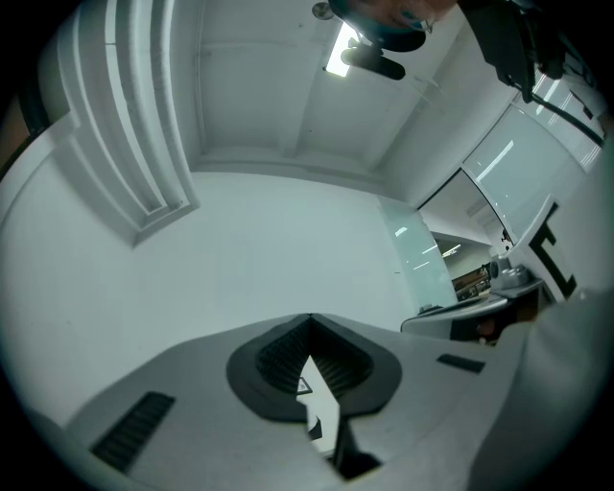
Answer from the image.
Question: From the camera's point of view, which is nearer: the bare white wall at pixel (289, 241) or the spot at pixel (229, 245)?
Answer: spot at pixel (229, 245)

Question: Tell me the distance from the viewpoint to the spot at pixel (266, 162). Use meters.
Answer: 1.69

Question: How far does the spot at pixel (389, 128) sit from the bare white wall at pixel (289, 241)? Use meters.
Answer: 2.27

